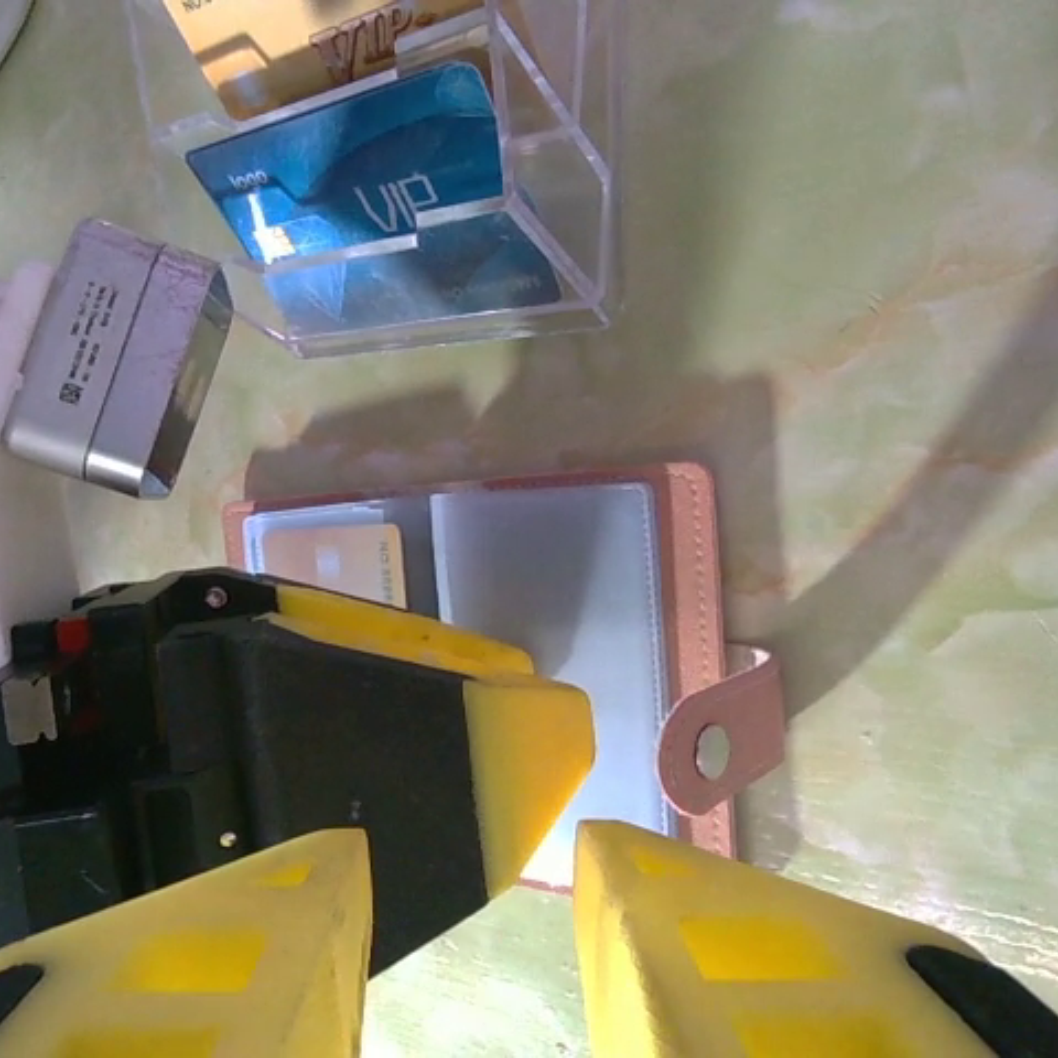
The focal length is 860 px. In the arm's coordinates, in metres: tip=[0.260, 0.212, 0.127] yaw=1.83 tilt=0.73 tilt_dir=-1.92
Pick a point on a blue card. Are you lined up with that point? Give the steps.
Blue card: at (373, 188)
Where the gripper would land, going straight down: (720, 714)
Error right in the picture ≈ -0.079 m
Error up in the picture ≈ 0.111 m
Picture right, in the arm's axes = (cos(yaw), sin(yaw)) = (cos(1.83), sin(1.83)) = (-0.256, 0.967)
Picture up, in the arm's axes = (-sin(yaw), cos(yaw)) = (-0.967, -0.256)
Move = error right × picture right + error up × picture up = -0.079 × (-0.256, 0.967) + 0.111 × (-0.967, -0.256) = (-0.087, -0.105) m
Target = tip + move = (0.260, 0.212) + (-0.087, -0.105) = (0.173, 0.107) m
Distance to move = √((-0.087)² + (-0.105)²) = 0.136 m
Lined up (within 0.02 m)? 0.136 ≥ 0.02, so no
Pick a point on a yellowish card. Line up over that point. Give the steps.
Yellowish card: at (331, 565)
Where the gripper would land, going straight down: (720, 714)
Error right in the picture ≈ -0.119 m
Error up in the picture ≈ 0.021 m
Picture right, in the arm's axes = (cos(yaw), sin(yaw)) = (cos(1.83), sin(1.83)) = (-0.256, 0.967)
Picture up, in the arm's axes = (-sin(yaw), cos(yaw)) = (-0.967, -0.256)
Move = error right × picture right + error up × picture up = -0.119 × (-0.256, 0.967) + 0.021 × (-0.967, -0.256) = (0.010, -0.120) m
Target = tip + move = (0.260, 0.212) + (0.010, -0.120) = (0.270, 0.092) m
Distance to move = √(0.010² + (-0.120)²) = 0.120 m
Lined up to begin with (within 0.02 m)? 0.120 ≥ 0.02, so no
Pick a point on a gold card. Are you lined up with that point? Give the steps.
Gold card: at (274, 36)
Where the gripper would land, going straight down: (720, 714)
Error right in the picture ≈ -0.096 m
Error up in the picture ≈ 0.145 m
Picture right, in the arm's axes = (cos(yaw), sin(yaw)) = (cos(1.83), sin(1.83)) = (-0.256, 0.967)
Picture up, in the arm's axes = (-sin(yaw), cos(yaw)) = (-0.967, -0.256)
Move = error right × picture right + error up × picture up = -0.096 × (-0.256, 0.967) + 0.145 × (-0.967, -0.256) = (-0.116, -0.130) m
Target = tip + move = (0.260, 0.212) + (-0.116, -0.130) = (0.144, 0.082) m
Distance to move = √((-0.116)² + (-0.130)²) = 0.174 m
Lined up (within 0.02 m)? 0.174 ≥ 0.02, so no
